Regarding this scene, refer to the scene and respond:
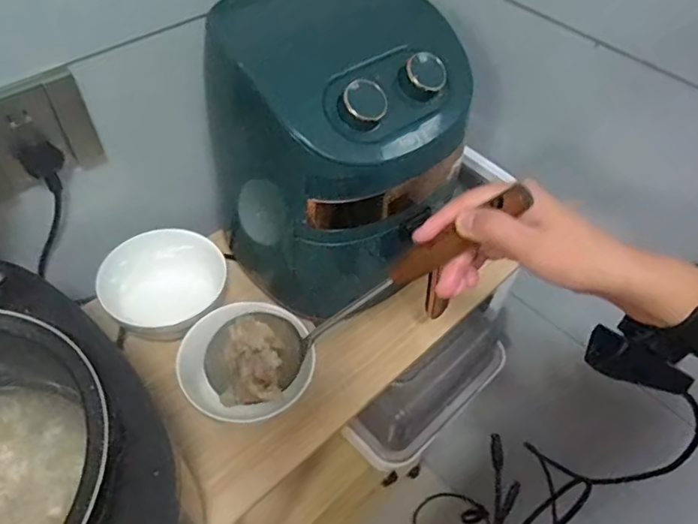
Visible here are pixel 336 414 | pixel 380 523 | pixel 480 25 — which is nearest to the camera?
pixel 336 414

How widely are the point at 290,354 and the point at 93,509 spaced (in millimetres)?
223

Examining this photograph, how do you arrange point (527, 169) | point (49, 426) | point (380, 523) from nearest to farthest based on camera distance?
point (49, 426)
point (527, 169)
point (380, 523)

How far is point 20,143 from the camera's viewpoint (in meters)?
0.44

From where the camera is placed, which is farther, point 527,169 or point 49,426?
point 527,169

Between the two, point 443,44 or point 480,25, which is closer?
point 443,44

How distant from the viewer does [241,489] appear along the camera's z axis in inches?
18.99

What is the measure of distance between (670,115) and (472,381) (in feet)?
1.43

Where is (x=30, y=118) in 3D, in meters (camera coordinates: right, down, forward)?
(-0.264, -0.119, 0.438)

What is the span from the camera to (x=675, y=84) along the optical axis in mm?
490

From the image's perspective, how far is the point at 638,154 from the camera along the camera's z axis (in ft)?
1.93

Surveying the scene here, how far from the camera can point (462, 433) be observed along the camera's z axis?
1.02 metres

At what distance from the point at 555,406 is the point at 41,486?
0.72 metres

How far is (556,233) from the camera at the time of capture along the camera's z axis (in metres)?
0.33

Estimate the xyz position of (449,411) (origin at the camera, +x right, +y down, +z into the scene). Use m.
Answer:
(0.147, 0.220, 0.775)

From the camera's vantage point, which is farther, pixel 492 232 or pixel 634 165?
pixel 634 165

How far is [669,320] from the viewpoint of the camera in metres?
0.34

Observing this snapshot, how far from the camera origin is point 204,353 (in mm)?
493

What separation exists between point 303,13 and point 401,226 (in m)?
0.22

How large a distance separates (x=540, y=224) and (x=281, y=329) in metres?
0.28

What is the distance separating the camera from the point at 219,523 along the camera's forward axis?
0.46 m

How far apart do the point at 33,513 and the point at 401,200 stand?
384 millimetres

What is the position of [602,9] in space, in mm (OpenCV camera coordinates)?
(234, -233, 487)
